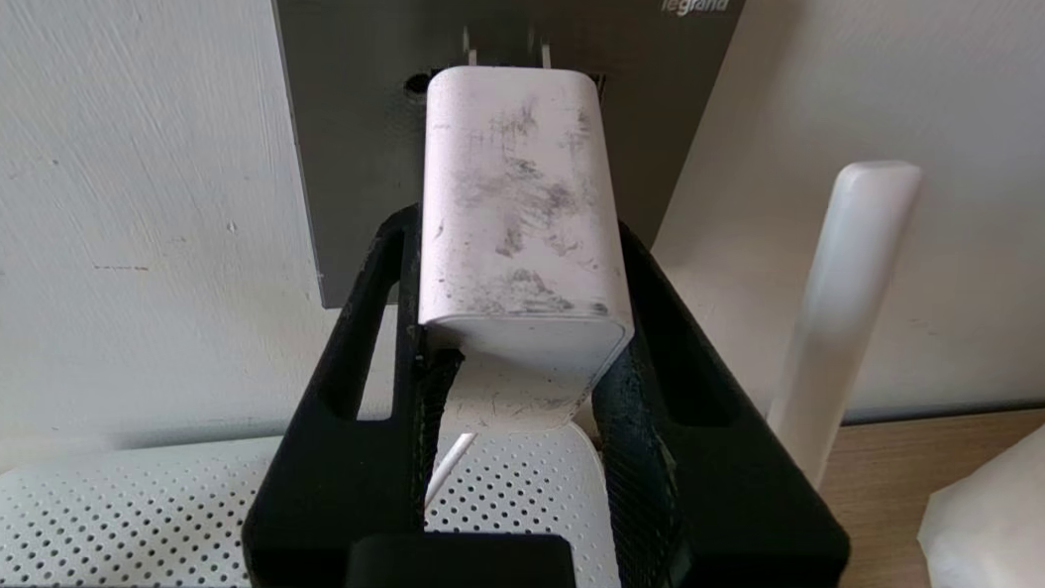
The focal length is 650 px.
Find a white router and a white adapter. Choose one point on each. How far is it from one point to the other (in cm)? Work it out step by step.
White router: at (111, 526), depth ≈ 20.3 cm
White adapter: at (519, 197), depth ≈ 10.1 cm
Gap in the image plane ≈ 15.2 cm
Depth gap = 20.3 − 10.1 = 10.2 cm
Distance = √(gap in the image plane² + depth gap²) = √(15.2² + 10.2²) = 18.3 cm
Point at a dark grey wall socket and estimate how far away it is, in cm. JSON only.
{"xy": [368, 89], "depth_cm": 12.8}
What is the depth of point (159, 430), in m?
0.231
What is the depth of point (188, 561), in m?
0.198
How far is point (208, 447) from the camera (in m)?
0.223
